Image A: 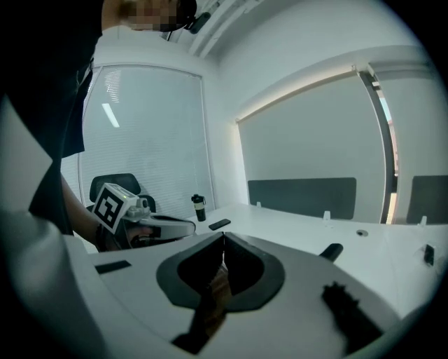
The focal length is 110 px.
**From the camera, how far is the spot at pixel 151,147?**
759 mm

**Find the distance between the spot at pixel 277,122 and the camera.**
836 mm

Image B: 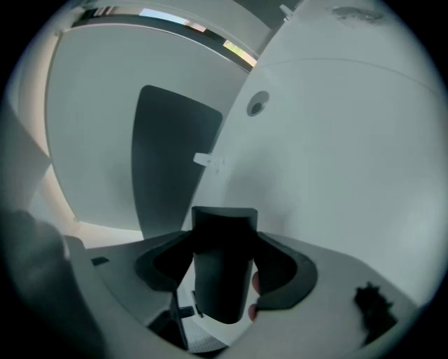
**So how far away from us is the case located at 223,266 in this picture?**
82 mm

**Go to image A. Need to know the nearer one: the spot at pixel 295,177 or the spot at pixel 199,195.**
The spot at pixel 295,177

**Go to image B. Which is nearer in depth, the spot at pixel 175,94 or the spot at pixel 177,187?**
The spot at pixel 175,94

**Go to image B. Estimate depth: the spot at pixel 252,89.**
226 mm

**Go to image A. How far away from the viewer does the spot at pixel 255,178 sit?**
1123 mm

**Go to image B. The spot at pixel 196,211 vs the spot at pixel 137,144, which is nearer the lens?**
The spot at pixel 196,211

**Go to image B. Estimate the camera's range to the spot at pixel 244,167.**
218 mm

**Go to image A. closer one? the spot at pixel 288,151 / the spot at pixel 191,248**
The spot at pixel 191,248

